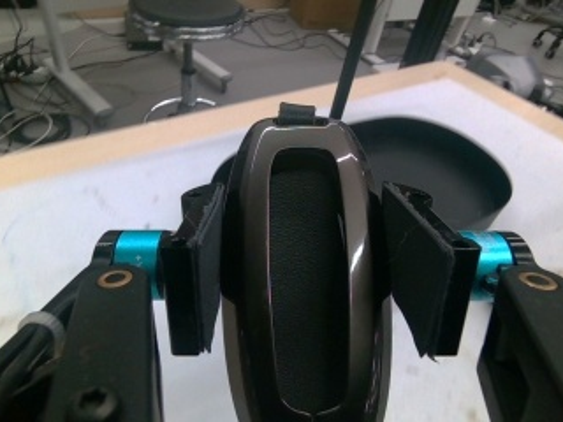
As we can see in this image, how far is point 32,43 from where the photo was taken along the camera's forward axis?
1721mm

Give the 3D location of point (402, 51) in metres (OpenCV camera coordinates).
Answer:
(0.761, -1.008, 2.432)

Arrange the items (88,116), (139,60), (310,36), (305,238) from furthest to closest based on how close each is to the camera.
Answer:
(310,36)
(139,60)
(88,116)
(305,238)

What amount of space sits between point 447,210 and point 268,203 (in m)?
0.318

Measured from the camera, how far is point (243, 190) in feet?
0.318

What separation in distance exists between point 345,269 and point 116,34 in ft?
7.787

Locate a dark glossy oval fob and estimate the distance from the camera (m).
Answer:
(307, 291), 0.094 m

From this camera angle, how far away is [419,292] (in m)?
0.084

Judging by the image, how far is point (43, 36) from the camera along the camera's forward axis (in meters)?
1.820

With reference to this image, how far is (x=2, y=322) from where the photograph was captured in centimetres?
22.4

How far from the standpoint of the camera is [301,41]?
238.0 cm

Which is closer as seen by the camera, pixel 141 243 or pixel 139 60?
pixel 141 243

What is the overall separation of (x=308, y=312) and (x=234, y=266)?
21 millimetres

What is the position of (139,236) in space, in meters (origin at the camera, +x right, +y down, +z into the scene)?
(-0.032, 0.006, 0.086)

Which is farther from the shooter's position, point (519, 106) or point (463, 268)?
point (519, 106)

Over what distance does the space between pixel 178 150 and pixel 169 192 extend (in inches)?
2.42

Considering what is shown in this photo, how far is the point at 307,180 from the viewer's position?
0.101 meters

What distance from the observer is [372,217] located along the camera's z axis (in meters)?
0.099
